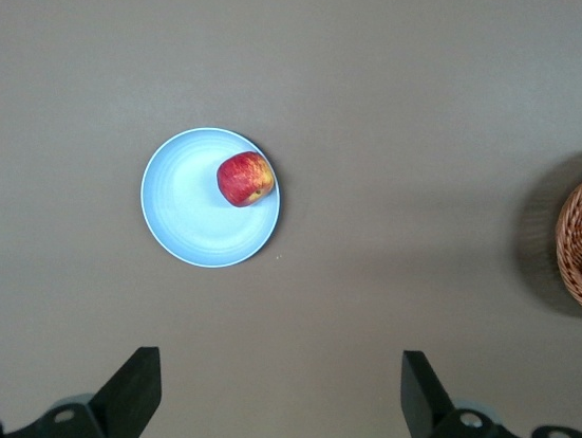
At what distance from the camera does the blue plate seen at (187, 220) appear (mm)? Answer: In camera coordinates, the blue plate seen at (187, 220) has a depth of 607 millimetres.
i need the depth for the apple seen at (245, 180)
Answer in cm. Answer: Measured from the camera, the apple seen at (245, 180) is 52.6 centimetres away.
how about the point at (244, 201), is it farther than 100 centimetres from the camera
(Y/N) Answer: N
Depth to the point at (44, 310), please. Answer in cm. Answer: The range from the camera to the point at (44, 310) is 65.3 centimetres.
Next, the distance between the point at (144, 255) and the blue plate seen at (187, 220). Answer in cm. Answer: The 3D distance between the point at (144, 255) and the blue plate seen at (187, 220) comes to 9.0 centimetres.
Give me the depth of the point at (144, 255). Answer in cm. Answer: Looking through the camera, the point at (144, 255) is about 62.6 centimetres away.
